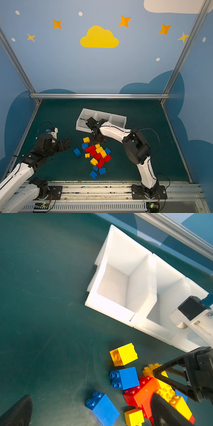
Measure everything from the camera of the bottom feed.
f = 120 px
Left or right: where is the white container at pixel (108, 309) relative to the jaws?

right

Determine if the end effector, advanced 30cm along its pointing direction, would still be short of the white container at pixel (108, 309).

no

